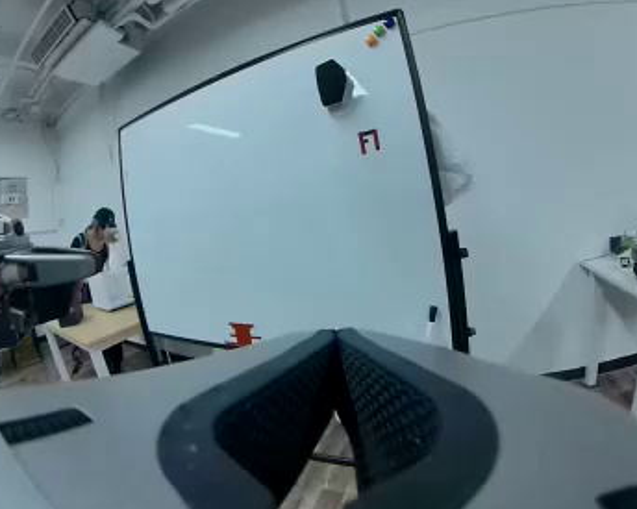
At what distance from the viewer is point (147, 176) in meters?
0.973

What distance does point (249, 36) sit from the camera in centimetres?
161.0

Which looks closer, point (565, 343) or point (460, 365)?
point (460, 365)

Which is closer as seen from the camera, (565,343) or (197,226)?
(197,226)

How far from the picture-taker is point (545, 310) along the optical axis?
4.258 ft

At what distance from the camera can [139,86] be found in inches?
83.52

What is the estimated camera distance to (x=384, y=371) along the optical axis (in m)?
0.073

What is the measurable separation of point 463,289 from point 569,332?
4.269ft

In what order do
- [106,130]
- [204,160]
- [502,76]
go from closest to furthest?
[204,160], [502,76], [106,130]

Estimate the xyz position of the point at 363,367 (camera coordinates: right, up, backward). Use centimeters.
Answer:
(1.3, -3.4, -8.3)

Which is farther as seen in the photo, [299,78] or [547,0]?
[547,0]

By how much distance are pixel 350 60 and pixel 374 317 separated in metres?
0.678

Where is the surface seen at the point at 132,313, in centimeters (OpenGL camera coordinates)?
(-125.1, -44.0, -173.8)

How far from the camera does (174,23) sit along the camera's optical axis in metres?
1.839

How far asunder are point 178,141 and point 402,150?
762mm

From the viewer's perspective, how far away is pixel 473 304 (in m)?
1.443

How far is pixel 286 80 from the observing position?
0.678 meters

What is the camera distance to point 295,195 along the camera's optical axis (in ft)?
2.437

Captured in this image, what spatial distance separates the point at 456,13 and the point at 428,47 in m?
0.281

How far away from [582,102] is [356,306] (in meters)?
1.586

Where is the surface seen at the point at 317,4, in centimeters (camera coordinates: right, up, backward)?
(-2.6, 162.6, -137.9)

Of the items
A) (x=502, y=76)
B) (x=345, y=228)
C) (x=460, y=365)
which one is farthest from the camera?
(x=502, y=76)

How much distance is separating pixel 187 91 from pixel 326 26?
1.169m
